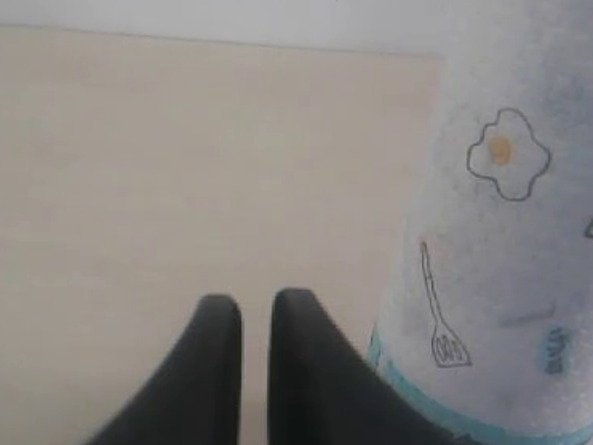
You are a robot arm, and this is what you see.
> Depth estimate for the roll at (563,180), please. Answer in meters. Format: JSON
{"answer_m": 0.202}
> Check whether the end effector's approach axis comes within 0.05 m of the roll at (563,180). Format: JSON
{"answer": false}
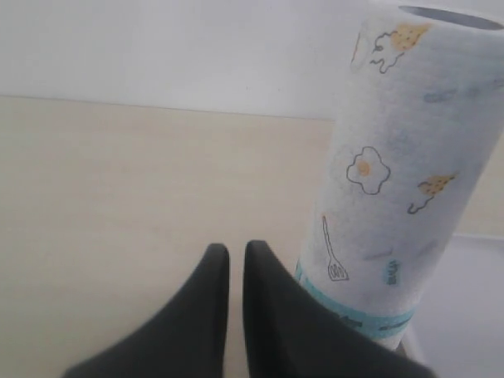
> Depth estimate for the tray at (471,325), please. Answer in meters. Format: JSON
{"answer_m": 0.341}
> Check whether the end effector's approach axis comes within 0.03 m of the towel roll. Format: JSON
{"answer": false}
